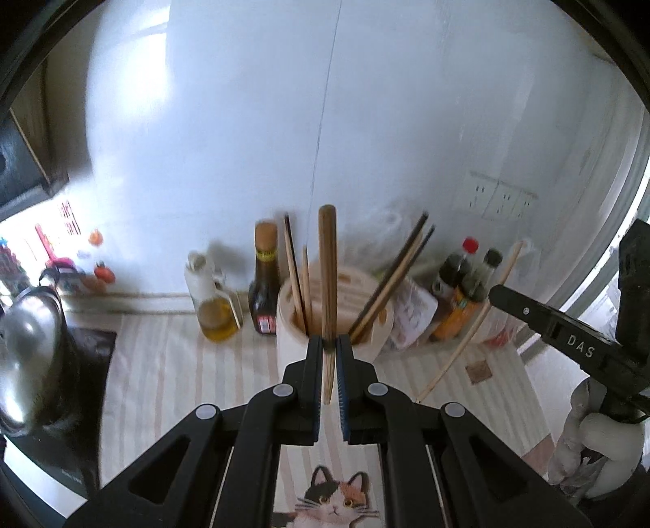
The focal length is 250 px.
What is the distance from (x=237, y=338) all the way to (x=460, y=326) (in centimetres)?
44.5

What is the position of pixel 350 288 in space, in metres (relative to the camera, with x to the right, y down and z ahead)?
(0.031, 0.014, 0.325)

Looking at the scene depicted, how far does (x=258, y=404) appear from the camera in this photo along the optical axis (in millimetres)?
69

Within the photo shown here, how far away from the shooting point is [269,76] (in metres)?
0.219

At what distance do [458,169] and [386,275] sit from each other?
9.75 inches

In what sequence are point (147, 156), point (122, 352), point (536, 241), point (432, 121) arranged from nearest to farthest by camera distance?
1. point (147, 156)
2. point (432, 121)
3. point (122, 352)
4. point (536, 241)

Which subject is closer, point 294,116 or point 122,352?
point 294,116

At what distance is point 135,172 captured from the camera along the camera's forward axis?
0.841ft

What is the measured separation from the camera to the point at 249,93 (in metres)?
0.231

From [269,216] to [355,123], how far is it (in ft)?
0.615

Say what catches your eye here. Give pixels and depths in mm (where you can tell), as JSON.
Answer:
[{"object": "oil bottle", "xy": [215, 309], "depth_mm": 387}, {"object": "dark sauce bottle", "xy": [264, 284], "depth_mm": 380}, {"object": "cream utensil holder", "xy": [291, 325], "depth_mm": 278}, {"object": "thin pale chopstick", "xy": [464, 343]}, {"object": "metal kettle", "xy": [24, 345]}, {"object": "thick brown wooden stick", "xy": [327, 276]}]

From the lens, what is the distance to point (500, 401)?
41.4 centimetres

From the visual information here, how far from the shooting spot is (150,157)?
0.819 feet

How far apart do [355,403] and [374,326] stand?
21.8 cm

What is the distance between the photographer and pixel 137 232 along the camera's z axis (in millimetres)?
327

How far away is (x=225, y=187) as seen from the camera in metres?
0.318

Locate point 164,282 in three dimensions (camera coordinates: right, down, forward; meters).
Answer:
(-0.321, 0.010, 0.419)

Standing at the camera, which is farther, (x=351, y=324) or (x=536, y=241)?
(x=536, y=241)
